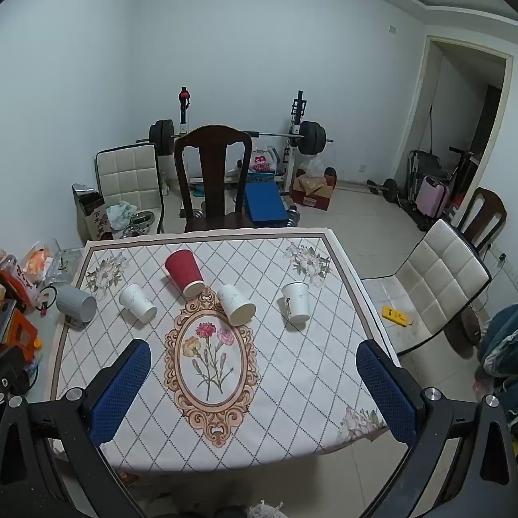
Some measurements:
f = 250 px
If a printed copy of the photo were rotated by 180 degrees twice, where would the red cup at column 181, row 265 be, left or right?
left
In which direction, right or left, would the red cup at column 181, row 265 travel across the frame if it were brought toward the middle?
right
